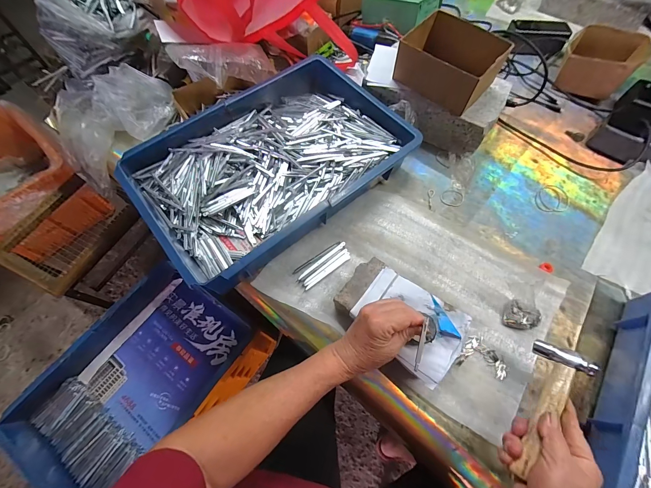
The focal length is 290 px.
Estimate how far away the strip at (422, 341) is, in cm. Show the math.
Endpoints: (427, 316), (416, 371)
Actual size ≈ 6.1 cm
Size in the image = √((427 - 416)² + (371 - 316)²) = 56 px
Depth = focal length × actual size / size in the image = 290 × 6.1 / 56 = 31.6 cm
